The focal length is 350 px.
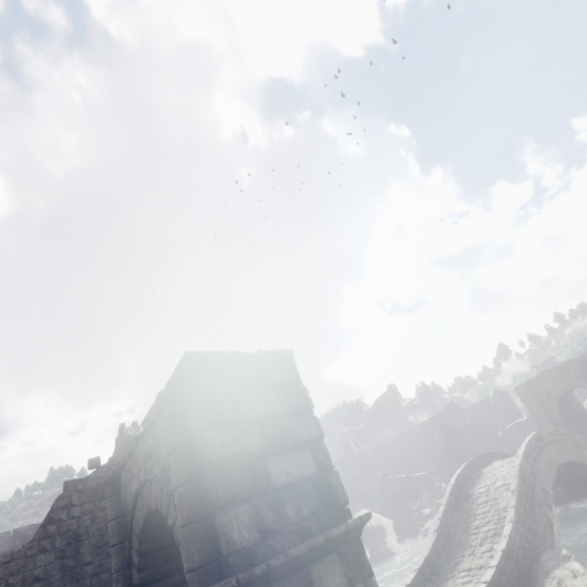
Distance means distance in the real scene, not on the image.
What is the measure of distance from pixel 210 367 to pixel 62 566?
462 inches

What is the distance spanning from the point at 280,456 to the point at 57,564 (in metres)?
11.9

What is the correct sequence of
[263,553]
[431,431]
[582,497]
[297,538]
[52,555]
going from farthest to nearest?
1. [431,431]
2. [582,497]
3. [52,555]
4. [297,538]
5. [263,553]

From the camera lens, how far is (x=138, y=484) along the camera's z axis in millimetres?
8511

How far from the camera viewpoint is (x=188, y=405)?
21.9 feet

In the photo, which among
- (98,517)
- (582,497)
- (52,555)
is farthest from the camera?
(582,497)

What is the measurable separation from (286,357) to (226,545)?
3895mm

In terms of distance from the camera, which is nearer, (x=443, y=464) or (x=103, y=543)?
(x=103, y=543)

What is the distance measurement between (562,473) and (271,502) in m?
19.7

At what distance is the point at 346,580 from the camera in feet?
18.2

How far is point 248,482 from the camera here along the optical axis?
5.83 meters

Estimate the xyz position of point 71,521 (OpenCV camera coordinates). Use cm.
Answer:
(-825, 862, 1316)

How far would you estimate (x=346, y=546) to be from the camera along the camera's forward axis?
6.00 meters

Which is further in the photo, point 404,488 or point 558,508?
point 404,488

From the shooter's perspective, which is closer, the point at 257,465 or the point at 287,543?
the point at 287,543

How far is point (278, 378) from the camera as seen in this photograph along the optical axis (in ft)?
24.9

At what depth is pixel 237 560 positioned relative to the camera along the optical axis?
16.6 ft

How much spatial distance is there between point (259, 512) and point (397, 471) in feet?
173

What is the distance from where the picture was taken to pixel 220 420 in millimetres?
6396

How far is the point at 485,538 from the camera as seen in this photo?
12.4 meters

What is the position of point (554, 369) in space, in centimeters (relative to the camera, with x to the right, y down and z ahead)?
(2127, 643, 2708)

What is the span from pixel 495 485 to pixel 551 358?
2868 inches

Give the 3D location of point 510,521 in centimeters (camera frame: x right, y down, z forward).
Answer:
(764, 813, 1141)
